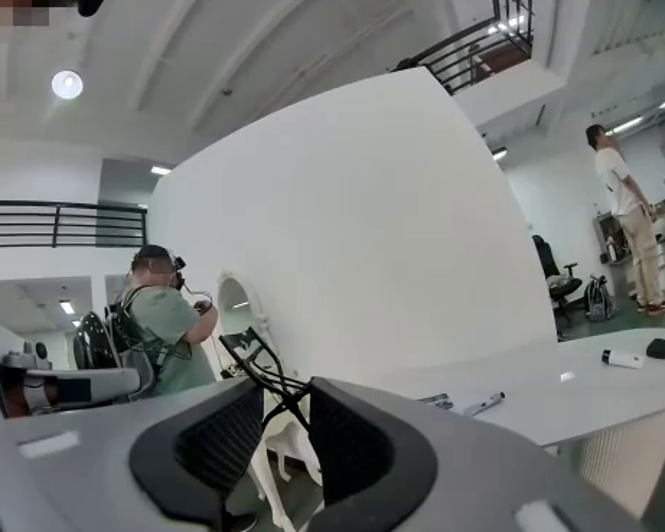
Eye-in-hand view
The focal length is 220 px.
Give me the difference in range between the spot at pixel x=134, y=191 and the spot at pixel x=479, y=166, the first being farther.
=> Around 2.50 meters, I think.
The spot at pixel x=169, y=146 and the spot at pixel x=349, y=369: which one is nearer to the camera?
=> The closer one is the spot at pixel x=349, y=369.
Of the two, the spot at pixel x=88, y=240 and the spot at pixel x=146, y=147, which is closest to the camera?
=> The spot at pixel x=88, y=240 sits closer.
